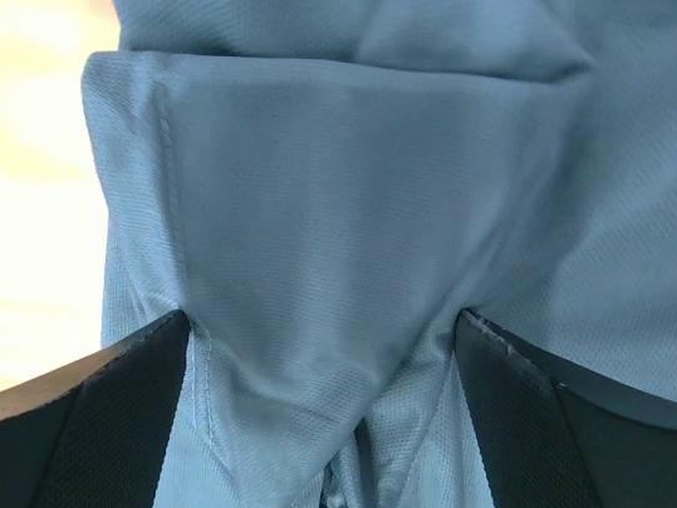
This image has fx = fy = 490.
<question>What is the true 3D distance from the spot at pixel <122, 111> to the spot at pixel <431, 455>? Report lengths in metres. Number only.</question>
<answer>0.141</answer>
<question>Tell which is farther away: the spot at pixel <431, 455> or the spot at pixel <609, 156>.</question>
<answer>spot at pixel <431, 455></answer>
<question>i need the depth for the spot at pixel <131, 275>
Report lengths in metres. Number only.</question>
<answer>0.149</answer>
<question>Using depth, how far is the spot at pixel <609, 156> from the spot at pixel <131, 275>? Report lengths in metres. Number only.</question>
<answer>0.141</answer>
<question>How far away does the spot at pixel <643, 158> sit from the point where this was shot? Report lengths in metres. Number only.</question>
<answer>0.127</answer>
